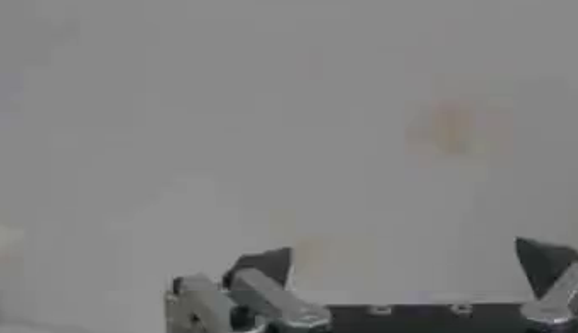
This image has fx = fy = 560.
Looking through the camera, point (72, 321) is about 73.7 centimetres away.
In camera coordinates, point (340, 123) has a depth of 67.1 centimetres.
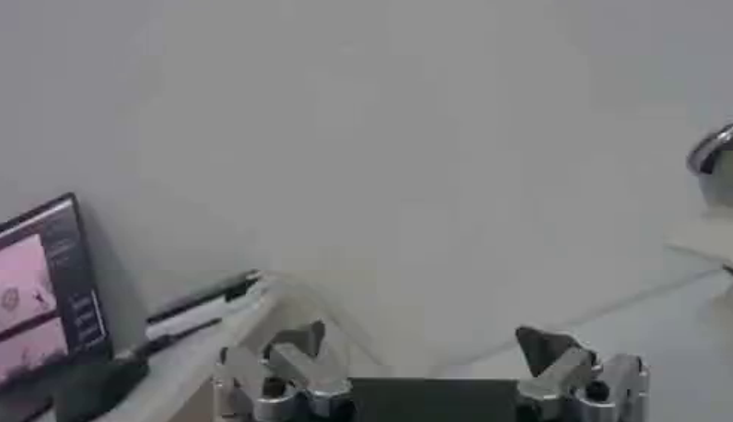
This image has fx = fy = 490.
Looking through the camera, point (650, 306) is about 61.2 centimetres away.
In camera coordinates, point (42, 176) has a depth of 78.7 centimetres.
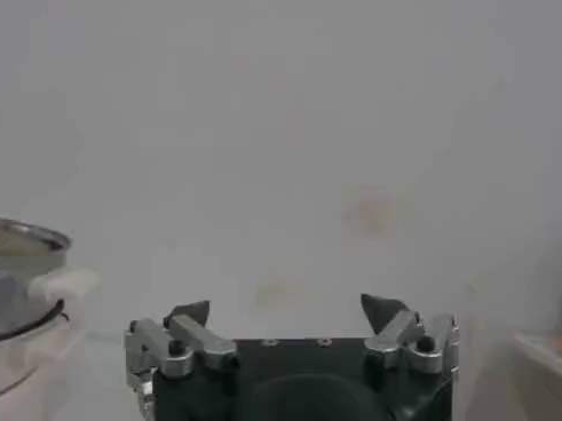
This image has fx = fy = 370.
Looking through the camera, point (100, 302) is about 68.9 centimetres away.
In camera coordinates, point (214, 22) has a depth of 66.8 centimetres.
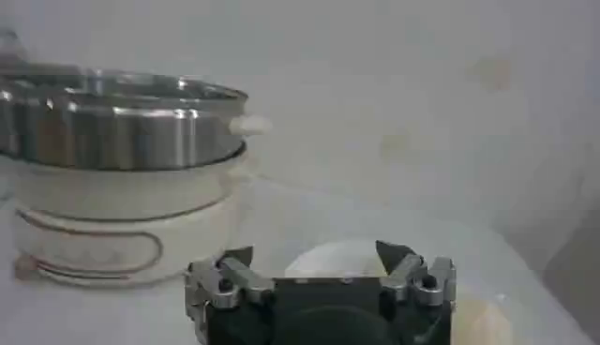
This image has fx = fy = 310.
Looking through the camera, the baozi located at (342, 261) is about 43.2 centimetres away.
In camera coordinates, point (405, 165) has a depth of 70.1 centimetres.
